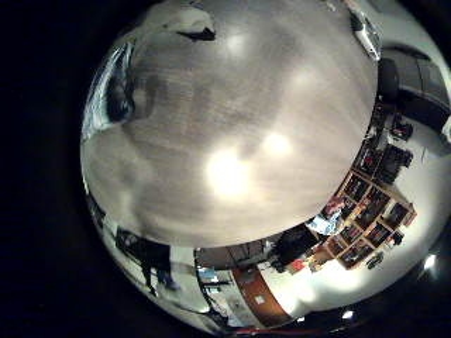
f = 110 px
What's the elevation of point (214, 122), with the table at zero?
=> Its height is 0.0 centimeters.
